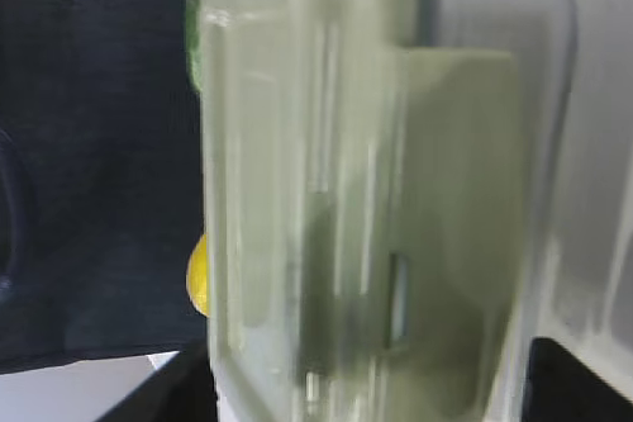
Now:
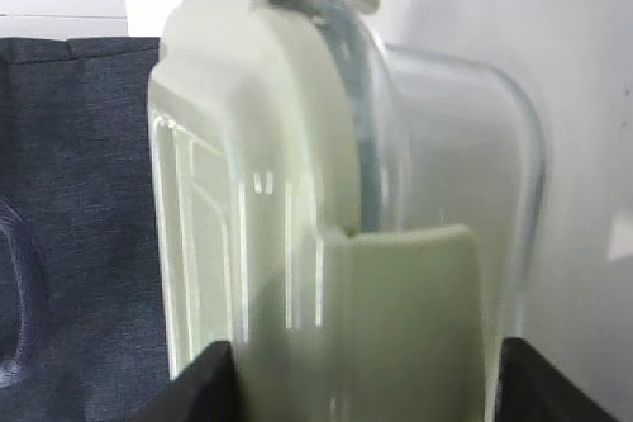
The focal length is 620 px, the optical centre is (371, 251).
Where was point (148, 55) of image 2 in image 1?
out of view
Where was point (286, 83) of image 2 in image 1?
out of view
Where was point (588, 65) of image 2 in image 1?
out of view
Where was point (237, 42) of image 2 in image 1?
out of view
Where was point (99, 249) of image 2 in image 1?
[85, 178]
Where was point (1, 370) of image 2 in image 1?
out of view
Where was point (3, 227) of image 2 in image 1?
out of view
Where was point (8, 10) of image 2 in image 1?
out of view
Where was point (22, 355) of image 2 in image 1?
[11, 271]
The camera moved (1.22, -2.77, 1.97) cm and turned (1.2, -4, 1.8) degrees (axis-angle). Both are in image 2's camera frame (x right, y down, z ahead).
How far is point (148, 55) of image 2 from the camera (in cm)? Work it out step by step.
Same point in image 1: out of view, so can't triangulate
Depth by eye ≈ 36.5 cm
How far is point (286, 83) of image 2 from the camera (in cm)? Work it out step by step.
Same point in image 1: out of view, so can't triangulate
Depth by eye ≈ 8.4 cm
